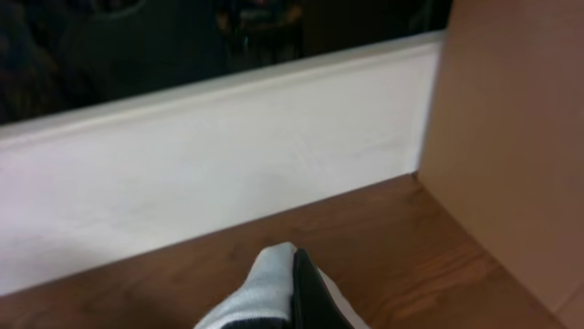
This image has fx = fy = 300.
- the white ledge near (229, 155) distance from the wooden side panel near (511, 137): 55.2 centimetres
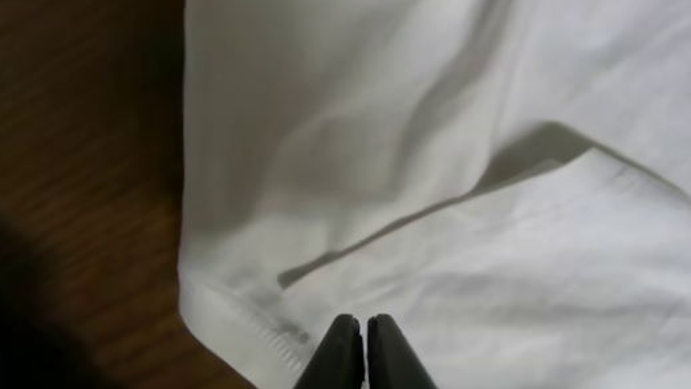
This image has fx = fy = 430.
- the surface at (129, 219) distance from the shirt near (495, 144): 15.1 centimetres
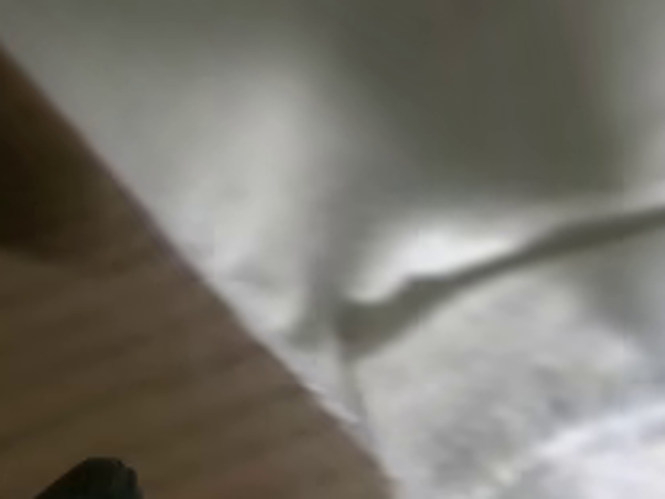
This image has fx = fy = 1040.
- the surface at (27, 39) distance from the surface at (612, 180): 6.4 centimetres
